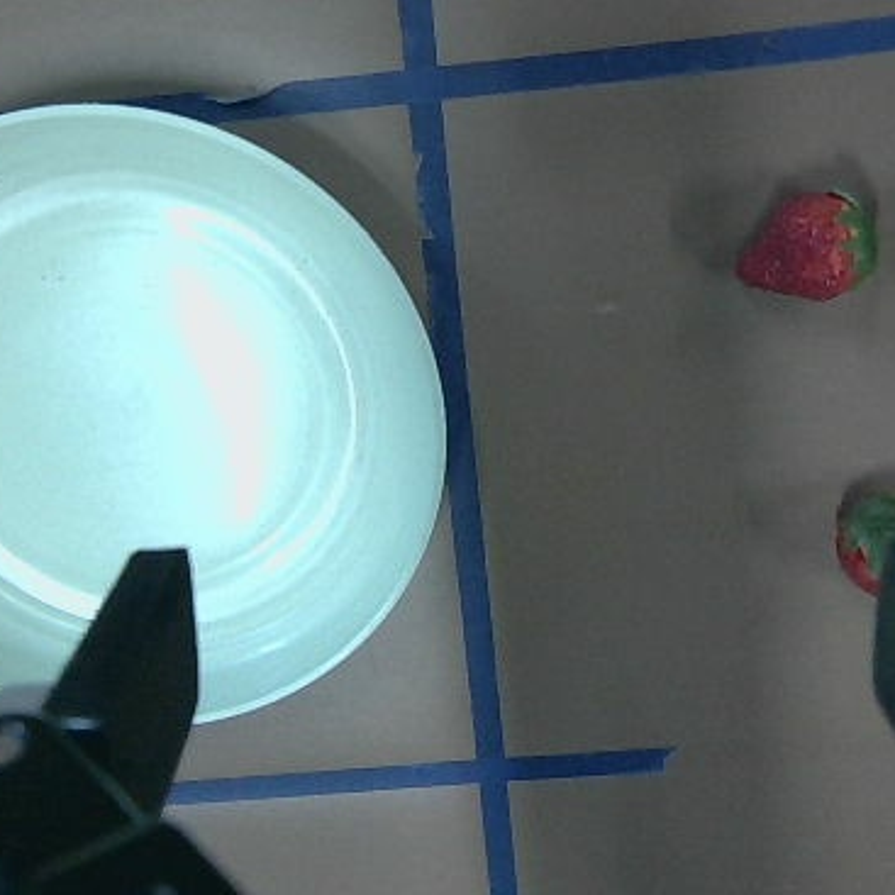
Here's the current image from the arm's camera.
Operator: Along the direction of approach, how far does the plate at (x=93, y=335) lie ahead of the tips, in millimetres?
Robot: Roughly 190 millimetres.
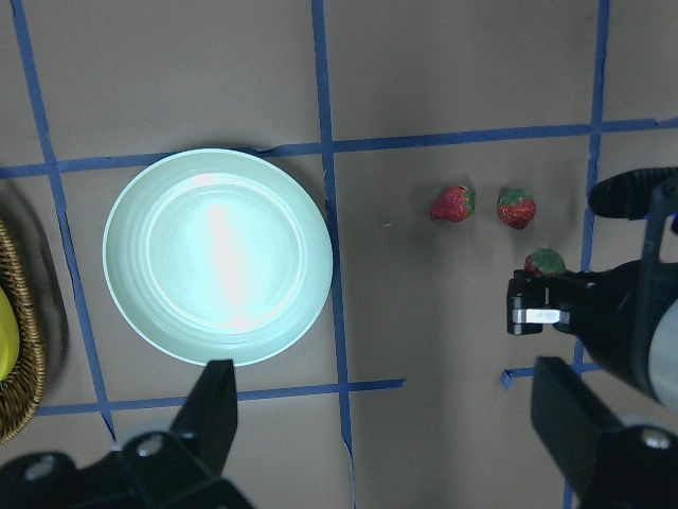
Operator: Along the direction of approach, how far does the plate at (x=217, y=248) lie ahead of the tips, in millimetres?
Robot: Roughly 285 millimetres.
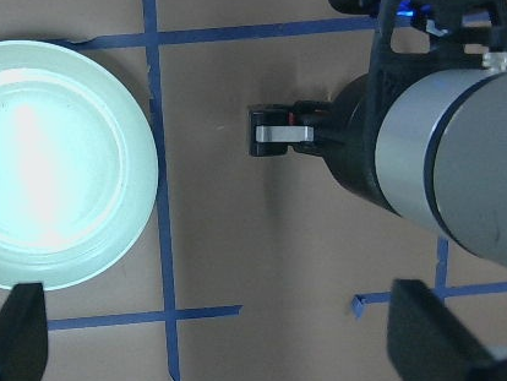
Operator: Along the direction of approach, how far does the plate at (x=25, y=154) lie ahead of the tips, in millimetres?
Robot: Roughly 288 millimetres.
